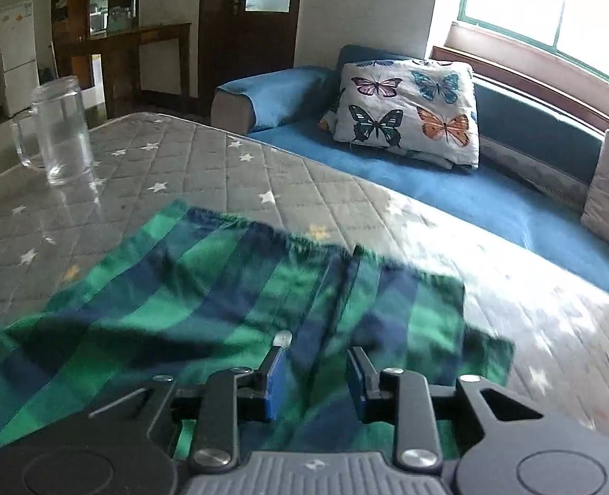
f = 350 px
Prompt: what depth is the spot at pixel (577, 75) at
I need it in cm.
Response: The spot at pixel (577, 75) sits 147.5cm from the camera.

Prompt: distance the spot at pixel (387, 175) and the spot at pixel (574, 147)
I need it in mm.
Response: In the real scene, the spot at pixel (387, 175) and the spot at pixel (574, 147) are separated by 935mm, point to point.

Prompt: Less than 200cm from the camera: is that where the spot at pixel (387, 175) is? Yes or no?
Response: yes

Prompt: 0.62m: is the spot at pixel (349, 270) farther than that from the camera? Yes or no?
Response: no

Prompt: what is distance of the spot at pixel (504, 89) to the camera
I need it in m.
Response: In this image, the depth of the spot at pixel (504, 89) is roughly 1.368m.

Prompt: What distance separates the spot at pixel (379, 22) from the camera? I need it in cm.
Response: Seen from the camera, the spot at pixel (379, 22) lies at a depth of 156.8cm.

